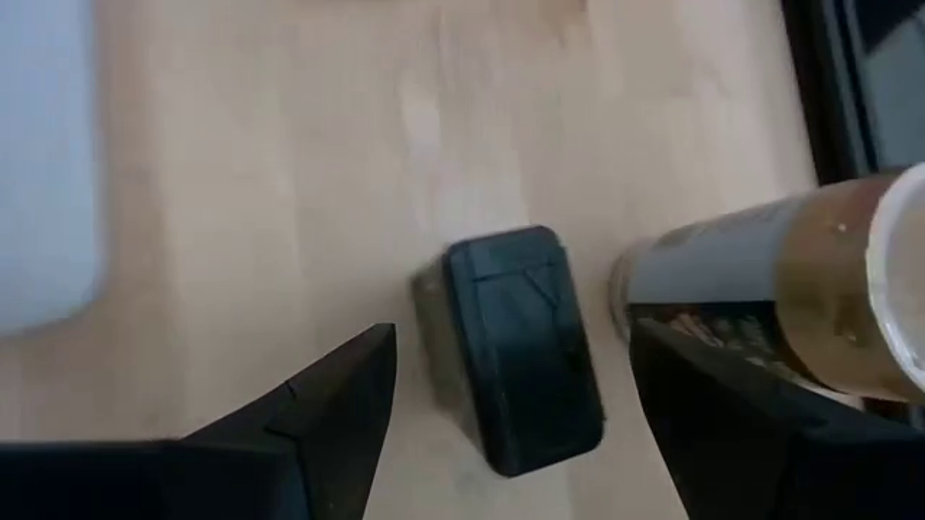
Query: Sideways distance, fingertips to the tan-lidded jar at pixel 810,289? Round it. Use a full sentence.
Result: Centering the tool tip on the tan-lidded jar at pixel 810,289 calls for a sideways translation of 7 cm right.
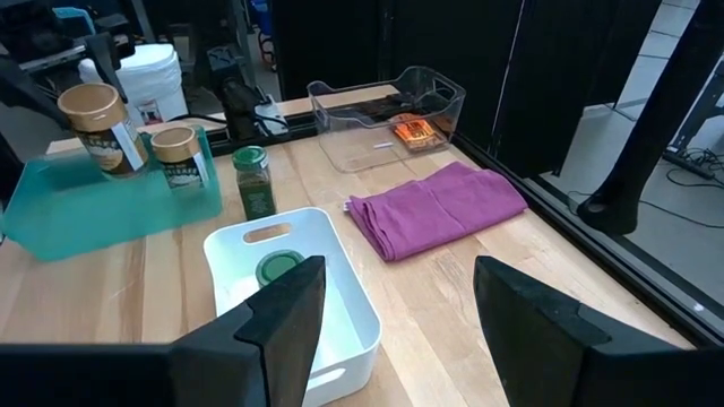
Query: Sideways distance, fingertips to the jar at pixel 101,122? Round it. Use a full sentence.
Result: Centering the tool tip on the jar at pixel 101,122 calls for a sideways translation of 30 cm left.
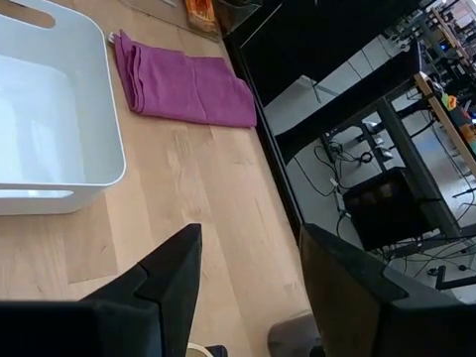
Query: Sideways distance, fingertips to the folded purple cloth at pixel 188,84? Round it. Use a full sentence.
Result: Centering the tool tip on the folded purple cloth calls for a sideways translation of 6 cm left.
